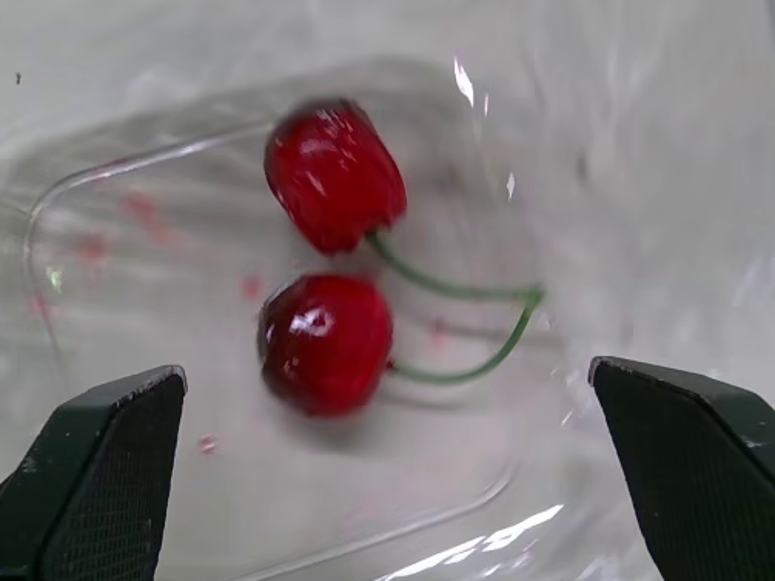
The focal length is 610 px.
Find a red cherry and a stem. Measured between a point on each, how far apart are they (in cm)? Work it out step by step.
Red cherry: pixel (332, 173), depth ~ 12.4 cm
Stem: pixel (438, 285), depth ~ 13.9 cm
Gap in the image plane ~ 3.3 cm
Depth gap = 13.9 - 12.4 = 1.5 cm
Distance = sqrt(gap in the image plane**2 + depth gap**2) = sqrt(3.3**2 + 1.5**2) = 3.6 cm
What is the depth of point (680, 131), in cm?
13.8
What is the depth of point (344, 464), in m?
0.140
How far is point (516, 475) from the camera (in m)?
0.142
